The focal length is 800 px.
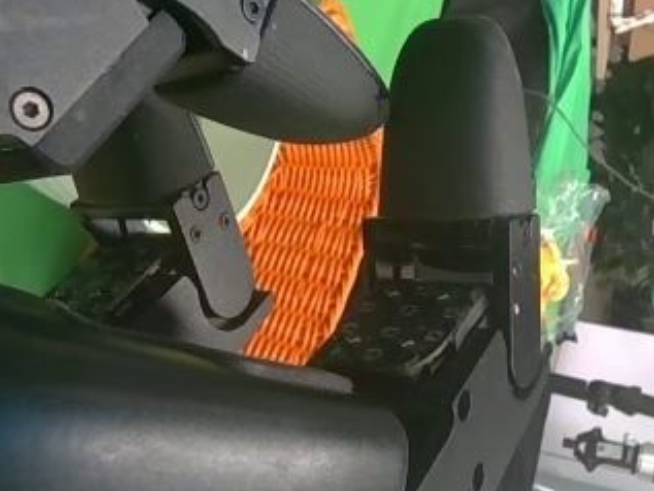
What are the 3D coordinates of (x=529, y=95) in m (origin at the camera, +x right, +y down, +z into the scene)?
(0.302, -0.224, 1.169)

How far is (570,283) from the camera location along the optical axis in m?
1.178

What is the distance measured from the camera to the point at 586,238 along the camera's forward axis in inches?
45.84

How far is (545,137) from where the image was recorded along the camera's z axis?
1.161 metres

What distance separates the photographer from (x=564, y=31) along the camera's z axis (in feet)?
3.938

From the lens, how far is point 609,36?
2.153 metres

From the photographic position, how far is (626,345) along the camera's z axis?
6.309ft

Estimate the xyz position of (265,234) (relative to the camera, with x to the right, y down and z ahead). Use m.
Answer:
(-0.040, -0.008, 0.548)

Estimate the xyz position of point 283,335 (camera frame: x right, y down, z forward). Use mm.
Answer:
(-26, 57, 521)

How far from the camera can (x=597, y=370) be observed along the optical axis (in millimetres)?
1892

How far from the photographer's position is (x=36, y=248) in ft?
1.329

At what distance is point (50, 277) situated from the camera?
0.421 m
